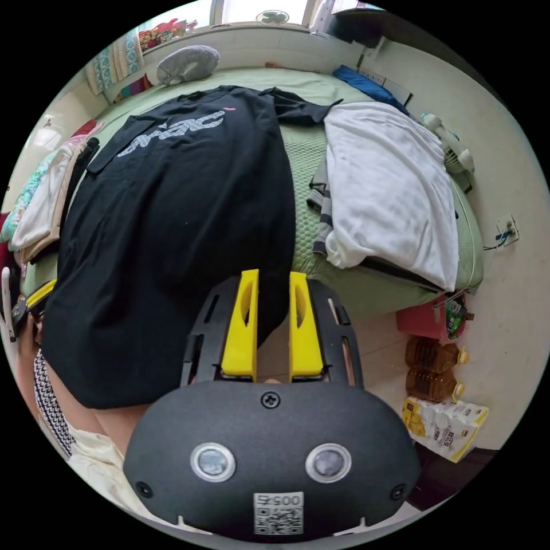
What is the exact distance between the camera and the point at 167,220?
0.485 ft

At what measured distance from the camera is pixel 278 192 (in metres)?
0.165

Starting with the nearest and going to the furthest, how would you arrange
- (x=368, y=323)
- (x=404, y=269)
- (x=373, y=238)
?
(x=373, y=238), (x=404, y=269), (x=368, y=323)

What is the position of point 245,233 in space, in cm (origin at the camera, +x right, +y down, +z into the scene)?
(-3.1, -4.5, 15.4)

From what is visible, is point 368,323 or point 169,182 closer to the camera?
point 169,182

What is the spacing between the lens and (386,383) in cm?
58.8

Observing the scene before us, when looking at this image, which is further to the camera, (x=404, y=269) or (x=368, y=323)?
(x=368, y=323)

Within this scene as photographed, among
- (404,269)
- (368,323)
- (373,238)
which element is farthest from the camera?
(368,323)

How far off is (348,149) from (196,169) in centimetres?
21.3

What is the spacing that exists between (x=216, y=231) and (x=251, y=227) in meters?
0.036

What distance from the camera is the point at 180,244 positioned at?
14.9cm

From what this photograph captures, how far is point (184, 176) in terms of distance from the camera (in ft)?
0.523

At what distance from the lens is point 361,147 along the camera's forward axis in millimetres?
168

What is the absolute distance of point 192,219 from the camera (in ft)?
0.493

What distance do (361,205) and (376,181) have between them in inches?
2.04

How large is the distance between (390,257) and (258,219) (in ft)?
0.487

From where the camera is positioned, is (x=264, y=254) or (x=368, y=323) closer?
(x=264, y=254)

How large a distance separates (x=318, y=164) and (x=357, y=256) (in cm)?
15.6

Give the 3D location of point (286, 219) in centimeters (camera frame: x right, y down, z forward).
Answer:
(1.0, -6.3, 16.4)

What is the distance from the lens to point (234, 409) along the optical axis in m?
0.041

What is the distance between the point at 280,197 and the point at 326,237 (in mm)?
67

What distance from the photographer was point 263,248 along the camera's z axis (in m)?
0.160

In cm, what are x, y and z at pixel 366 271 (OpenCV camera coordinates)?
(11.2, -0.9, 18.1)
